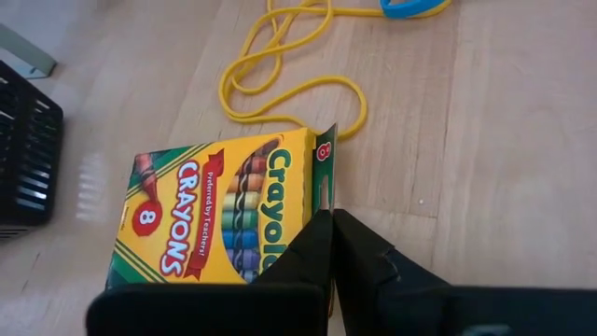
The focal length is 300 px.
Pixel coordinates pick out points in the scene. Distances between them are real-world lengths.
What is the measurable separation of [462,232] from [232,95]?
0.128m

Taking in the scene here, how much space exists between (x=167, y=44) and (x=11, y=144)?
0.353 ft

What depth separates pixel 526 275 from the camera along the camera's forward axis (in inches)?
3.65

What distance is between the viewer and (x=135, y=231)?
0.455 ft

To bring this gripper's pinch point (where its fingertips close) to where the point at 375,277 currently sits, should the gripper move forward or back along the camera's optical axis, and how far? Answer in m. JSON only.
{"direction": "back", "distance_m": 0.048}

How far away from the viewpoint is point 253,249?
0.374 feet

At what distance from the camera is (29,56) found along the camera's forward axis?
231 millimetres

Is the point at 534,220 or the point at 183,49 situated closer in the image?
the point at 534,220

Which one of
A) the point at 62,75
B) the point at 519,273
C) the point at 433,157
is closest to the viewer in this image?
the point at 519,273

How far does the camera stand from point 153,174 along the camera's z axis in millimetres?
146

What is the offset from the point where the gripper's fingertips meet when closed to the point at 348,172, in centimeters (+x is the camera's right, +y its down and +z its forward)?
(0.9, -1.9, 1.5)

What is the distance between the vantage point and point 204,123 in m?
0.164

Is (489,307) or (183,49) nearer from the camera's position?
(489,307)

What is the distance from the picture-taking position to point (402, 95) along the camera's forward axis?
0.422 ft

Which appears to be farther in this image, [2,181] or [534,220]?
[2,181]

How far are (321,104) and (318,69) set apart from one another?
0.82 inches

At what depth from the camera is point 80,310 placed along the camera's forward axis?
148mm

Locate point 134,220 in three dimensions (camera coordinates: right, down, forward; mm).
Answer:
(-79, 23, 141)

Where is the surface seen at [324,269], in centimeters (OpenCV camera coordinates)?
(0.5, 2.1, 6.4)

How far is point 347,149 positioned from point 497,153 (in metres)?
0.055

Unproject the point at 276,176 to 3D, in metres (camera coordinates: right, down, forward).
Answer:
(-0.010, 0.002, 0.120)

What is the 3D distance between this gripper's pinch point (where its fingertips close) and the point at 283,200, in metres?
0.020

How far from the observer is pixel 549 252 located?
0.304 feet

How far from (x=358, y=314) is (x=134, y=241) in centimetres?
11.1

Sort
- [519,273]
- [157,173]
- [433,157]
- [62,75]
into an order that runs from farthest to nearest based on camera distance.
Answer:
[62,75] > [157,173] > [433,157] > [519,273]

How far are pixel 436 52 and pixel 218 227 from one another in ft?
0.390

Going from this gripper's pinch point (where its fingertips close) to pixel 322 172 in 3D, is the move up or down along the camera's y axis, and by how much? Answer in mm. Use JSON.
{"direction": "up", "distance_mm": 19}
